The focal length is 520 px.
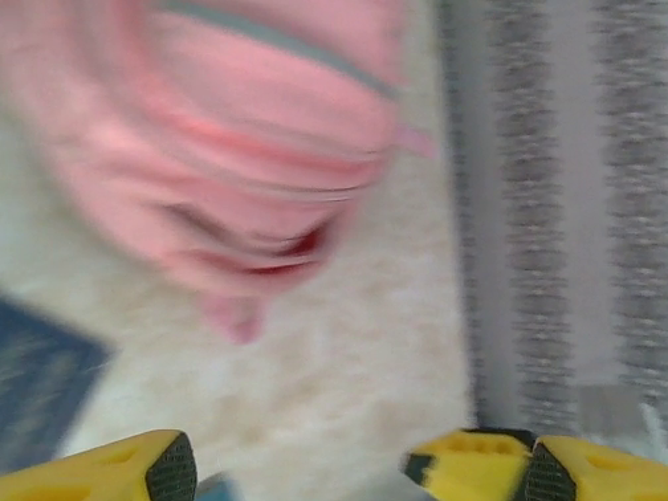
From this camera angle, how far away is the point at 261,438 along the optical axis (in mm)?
454

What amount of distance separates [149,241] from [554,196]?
1.669ft

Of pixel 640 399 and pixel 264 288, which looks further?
pixel 640 399

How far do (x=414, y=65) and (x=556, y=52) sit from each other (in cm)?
17.9

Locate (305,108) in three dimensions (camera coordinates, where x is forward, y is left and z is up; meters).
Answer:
(0.354, 0.019, 0.095)

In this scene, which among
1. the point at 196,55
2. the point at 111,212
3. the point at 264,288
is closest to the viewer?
the point at 196,55

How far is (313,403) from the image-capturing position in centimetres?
49.8

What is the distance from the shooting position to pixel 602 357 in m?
0.629

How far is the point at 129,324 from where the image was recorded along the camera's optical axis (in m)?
0.382

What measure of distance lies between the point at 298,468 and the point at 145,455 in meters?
0.436

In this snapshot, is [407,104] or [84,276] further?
[407,104]

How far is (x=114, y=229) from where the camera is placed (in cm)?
35.3

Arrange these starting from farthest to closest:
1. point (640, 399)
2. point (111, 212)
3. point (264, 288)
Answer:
point (640, 399), point (264, 288), point (111, 212)

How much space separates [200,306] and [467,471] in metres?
0.246

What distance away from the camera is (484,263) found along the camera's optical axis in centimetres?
73.4

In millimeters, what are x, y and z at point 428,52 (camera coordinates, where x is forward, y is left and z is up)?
(656, -119, 248)

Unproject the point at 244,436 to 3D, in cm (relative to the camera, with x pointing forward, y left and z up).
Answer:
(44.2, 7.6, -15.9)

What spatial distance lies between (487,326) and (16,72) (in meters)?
0.629

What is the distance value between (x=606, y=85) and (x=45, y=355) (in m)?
0.624

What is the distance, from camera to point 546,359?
2.235ft

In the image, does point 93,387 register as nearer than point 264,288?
Yes

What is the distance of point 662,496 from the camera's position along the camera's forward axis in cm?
6.7

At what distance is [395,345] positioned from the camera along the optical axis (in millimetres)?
584
